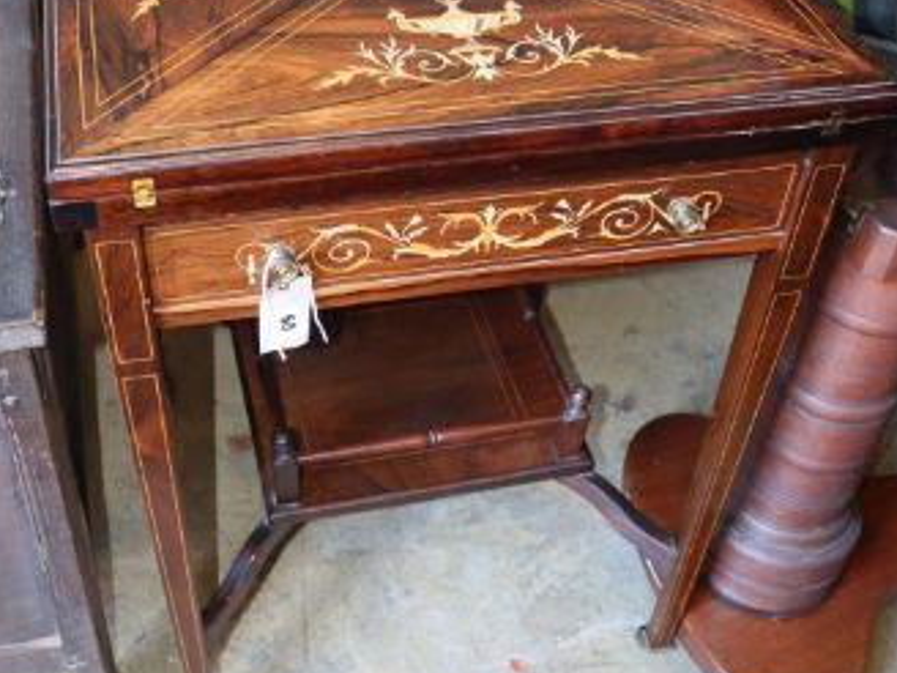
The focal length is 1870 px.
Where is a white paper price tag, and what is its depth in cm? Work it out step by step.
Location: (288, 315)
Edge pixels: (272, 351), (304, 274)
Apparent size = √((304 − 272)² + (351 − 274)²) = 83 px
Actual size ≈ 5.4 cm
Distance from the camera = focal length × actual size ÷ apparent size = 1870 × 5.4 ÷ 83 = 121.7 cm
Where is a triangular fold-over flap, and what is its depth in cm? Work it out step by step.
Location: (447, 58)
Edge pixels: (97, 146), (829, 69)
Apparent size = √((829 − 97)² + (146 − 69)²) = 736 px
Actual size ≈ 48.3 cm
Distance from the camera = focal length × actual size ÷ apparent size = 1870 × 48.3 ÷ 736 = 122.7 cm
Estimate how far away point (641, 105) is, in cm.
118.9
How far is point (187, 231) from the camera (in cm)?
116.8
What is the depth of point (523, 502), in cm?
182.6
